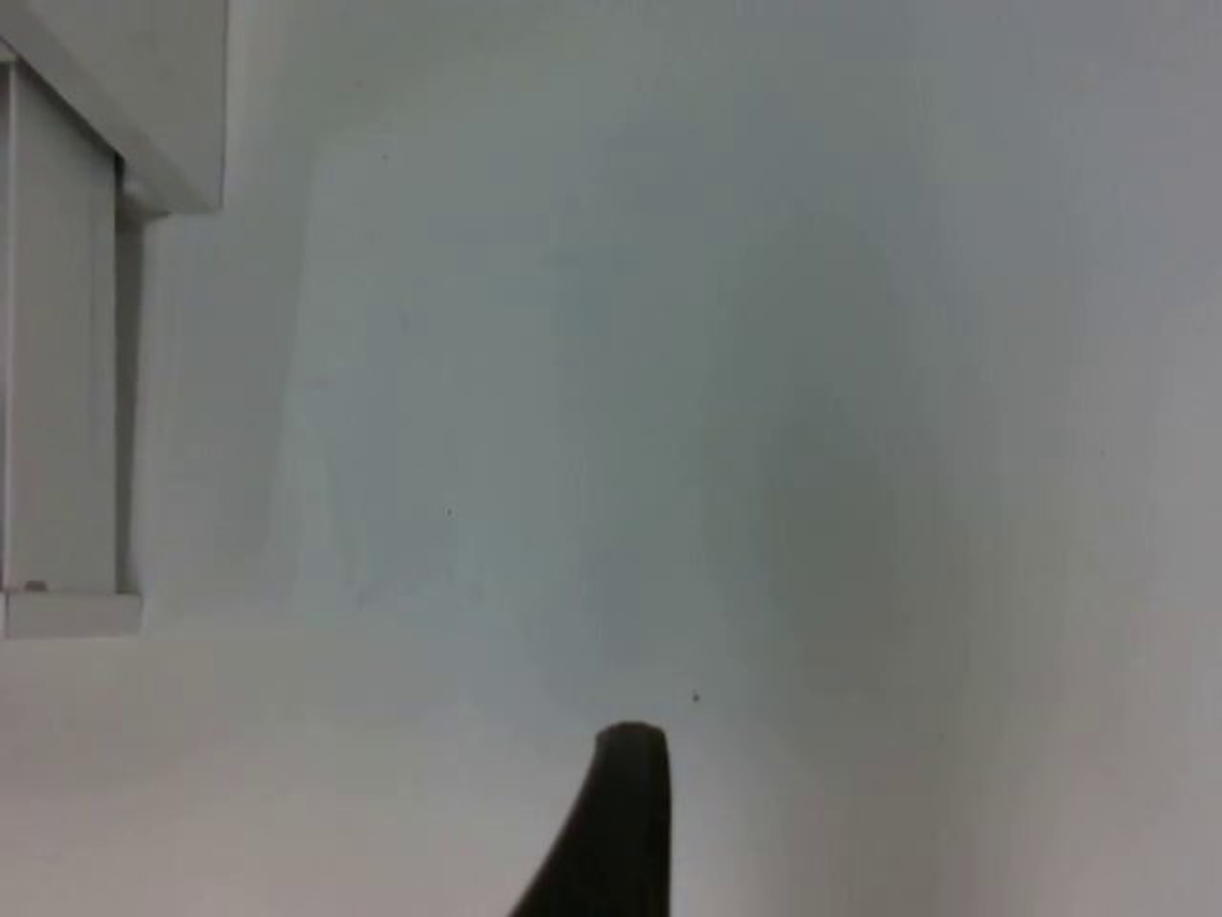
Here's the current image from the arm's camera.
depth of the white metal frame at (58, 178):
14.0 inches
